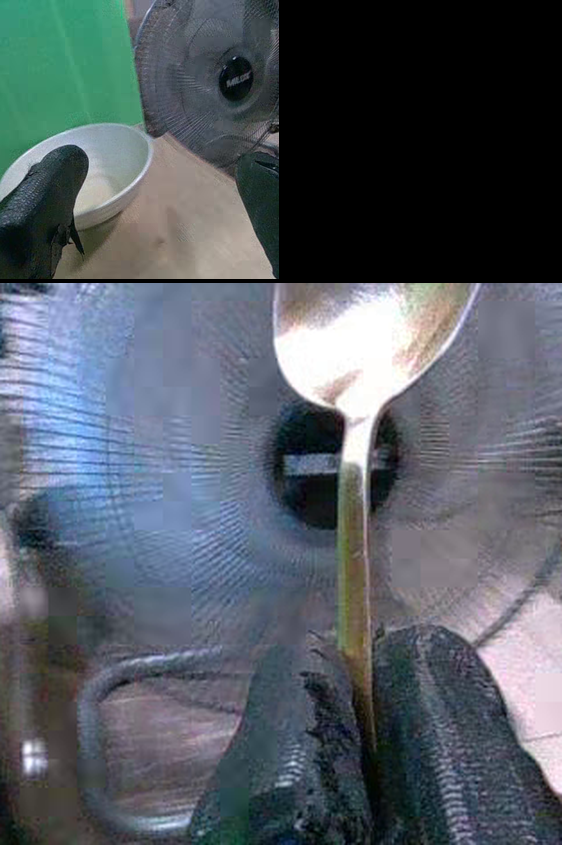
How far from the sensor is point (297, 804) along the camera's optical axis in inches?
2.34

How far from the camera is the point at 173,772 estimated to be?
58.4 cm

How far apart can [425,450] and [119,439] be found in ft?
0.645

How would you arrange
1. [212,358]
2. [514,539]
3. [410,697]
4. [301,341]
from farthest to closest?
[514,539] → [212,358] → [301,341] → [410,697]

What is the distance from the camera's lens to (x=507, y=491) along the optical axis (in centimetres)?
50.8

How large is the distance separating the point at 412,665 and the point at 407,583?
0.445m

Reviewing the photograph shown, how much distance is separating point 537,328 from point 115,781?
0.461 meters

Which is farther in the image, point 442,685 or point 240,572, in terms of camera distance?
point 240,572

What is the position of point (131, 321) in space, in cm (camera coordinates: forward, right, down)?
(44.2, -8.8, -14.4)

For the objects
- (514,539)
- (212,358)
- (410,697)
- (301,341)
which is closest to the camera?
(410,697)

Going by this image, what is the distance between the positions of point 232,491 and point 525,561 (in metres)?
0.226

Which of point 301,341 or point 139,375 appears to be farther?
point 139,375

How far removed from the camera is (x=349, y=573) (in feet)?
0.348

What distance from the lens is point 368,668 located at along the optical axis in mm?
92

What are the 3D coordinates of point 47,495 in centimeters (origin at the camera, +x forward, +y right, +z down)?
(47.0, -14.9, -4.3)

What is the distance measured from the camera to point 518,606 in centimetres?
54.8

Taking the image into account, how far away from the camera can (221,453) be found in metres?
0.462

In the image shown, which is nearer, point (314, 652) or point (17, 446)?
point (314, 652)

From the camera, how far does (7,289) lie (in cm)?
44.0

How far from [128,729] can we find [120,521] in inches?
9.23

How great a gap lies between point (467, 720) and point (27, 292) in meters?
0.443

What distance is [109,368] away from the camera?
44.8 centimetres

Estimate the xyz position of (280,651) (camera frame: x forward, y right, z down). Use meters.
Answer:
(0.088, 0.000, 0.011)
